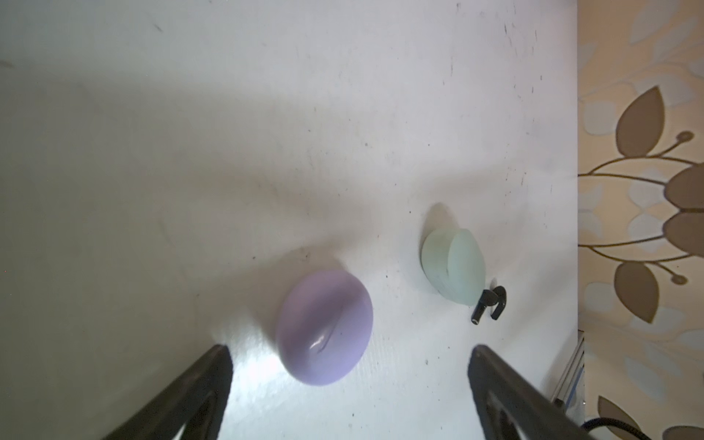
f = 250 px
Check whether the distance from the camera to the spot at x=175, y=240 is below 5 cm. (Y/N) N
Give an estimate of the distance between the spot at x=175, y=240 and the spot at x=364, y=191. 92 mm
